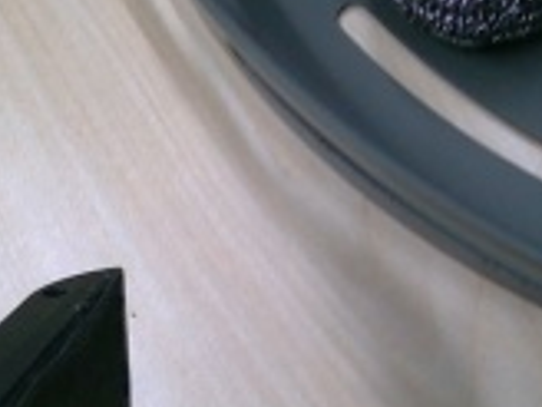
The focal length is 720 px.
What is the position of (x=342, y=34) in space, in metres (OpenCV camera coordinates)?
(0.018, -0.042, 0.185)

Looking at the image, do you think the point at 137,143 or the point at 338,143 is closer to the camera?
the point at 338,143

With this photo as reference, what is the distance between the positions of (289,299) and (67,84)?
0.275ft

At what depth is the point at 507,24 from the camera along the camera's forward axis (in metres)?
0.159

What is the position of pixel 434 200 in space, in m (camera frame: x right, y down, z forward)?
(0.036, -0.001, 0.156)

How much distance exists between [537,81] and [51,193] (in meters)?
0.126

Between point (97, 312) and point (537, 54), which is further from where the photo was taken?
point (537, 54)

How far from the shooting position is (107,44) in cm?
19.8

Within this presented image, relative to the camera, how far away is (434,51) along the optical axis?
18.0cm

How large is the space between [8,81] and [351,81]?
94 millimetres

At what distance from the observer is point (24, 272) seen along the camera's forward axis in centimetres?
18.8

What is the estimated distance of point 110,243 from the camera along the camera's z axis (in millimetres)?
185

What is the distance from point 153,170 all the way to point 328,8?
0.061 m

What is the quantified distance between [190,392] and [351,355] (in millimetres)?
40

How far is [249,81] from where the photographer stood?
0.188 metres

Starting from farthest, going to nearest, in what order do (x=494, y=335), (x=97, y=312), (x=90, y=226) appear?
(x=90, y=226) → (x=494, y=335) → (x=97, y=312)

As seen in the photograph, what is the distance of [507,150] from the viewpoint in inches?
6.75

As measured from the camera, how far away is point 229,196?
18.2 cm

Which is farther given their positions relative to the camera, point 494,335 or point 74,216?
point 74,216

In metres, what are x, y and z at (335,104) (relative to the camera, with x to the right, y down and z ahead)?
(0.016, -0.024, 0.180)

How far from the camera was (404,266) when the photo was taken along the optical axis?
6.67 inches

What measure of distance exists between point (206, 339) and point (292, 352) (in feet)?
0.070

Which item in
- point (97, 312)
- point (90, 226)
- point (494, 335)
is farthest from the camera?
point (90, 226)
